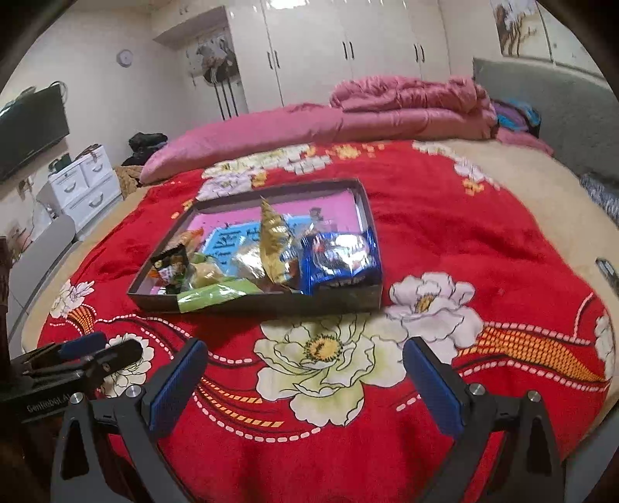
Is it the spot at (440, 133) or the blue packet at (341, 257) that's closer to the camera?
the blue packet at (341, 257)

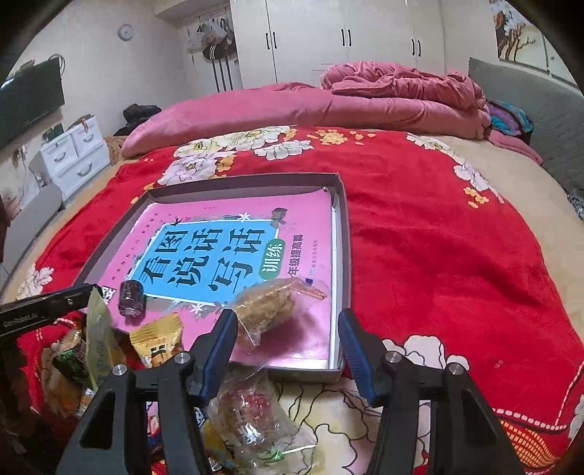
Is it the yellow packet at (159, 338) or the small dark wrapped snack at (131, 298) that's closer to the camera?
the yellow packet

